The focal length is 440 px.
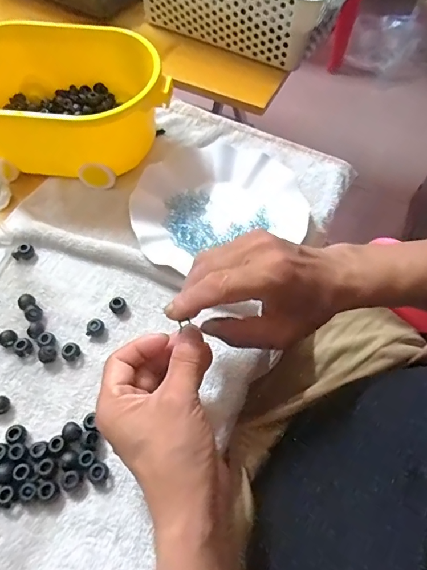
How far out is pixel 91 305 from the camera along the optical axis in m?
0.423

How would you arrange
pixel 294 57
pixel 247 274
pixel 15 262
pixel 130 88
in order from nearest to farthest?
pixel 247 274
pixel 15 262
pixel 130 88
pixel 294 57

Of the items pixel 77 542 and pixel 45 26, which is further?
pixel 45 26

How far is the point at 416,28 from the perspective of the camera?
4.907 feet

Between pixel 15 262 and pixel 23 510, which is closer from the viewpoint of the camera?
pixel 23 510

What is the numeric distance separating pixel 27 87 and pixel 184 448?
49.0cm

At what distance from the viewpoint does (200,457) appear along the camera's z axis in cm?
27.2

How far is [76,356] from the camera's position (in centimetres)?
39.4

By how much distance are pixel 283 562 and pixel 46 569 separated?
0.174 m

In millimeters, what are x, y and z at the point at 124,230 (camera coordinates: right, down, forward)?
(-94, -58, 465)

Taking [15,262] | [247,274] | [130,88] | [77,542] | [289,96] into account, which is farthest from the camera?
[289,96]

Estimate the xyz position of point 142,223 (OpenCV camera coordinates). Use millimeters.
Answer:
(-74, -65, 457)

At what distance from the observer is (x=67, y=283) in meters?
0.434

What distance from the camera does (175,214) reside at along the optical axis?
470 millimetres

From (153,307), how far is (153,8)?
0.508 metres

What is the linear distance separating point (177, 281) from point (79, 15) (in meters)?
0.568

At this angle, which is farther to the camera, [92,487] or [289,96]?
[289,96]

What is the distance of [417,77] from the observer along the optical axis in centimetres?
155.7

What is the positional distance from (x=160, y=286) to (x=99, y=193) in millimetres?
135

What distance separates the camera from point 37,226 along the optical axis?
449mm

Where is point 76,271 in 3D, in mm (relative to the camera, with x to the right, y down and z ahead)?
(-138, -14, 441)

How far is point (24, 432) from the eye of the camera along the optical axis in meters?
0.358

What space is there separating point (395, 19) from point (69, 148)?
1517 mm
